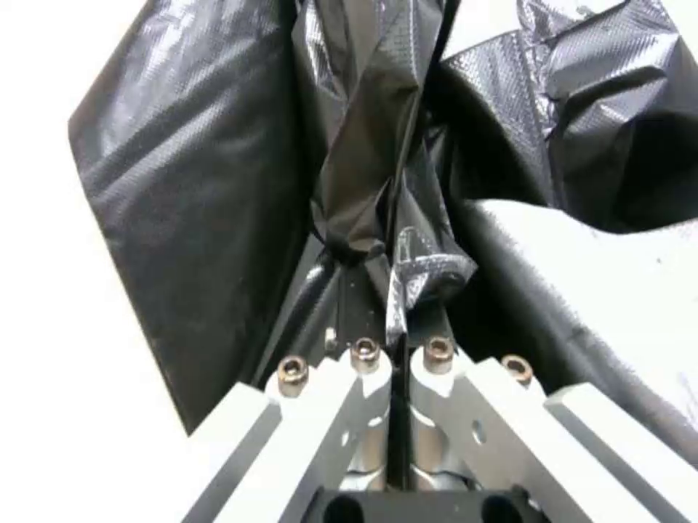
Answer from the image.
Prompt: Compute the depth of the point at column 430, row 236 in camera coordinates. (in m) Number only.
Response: 0.119

